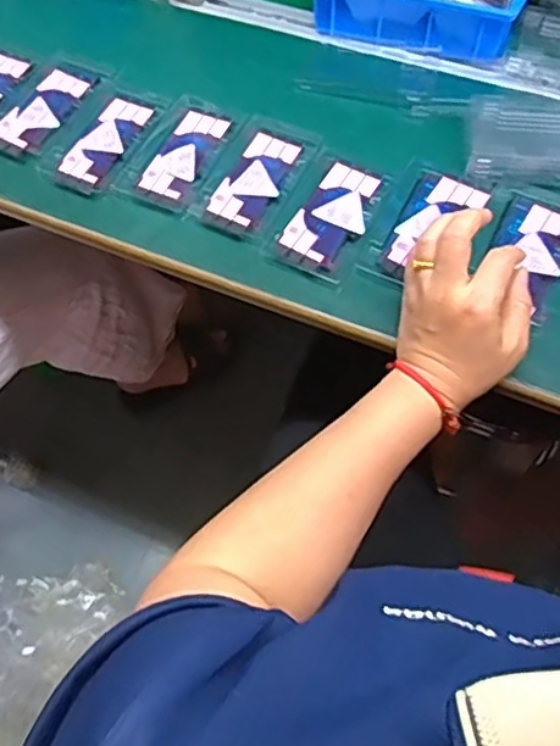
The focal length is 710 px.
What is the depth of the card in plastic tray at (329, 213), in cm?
59.9
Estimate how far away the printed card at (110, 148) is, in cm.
65.8
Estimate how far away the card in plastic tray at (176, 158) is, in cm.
64.6
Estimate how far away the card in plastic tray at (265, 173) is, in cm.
62.7
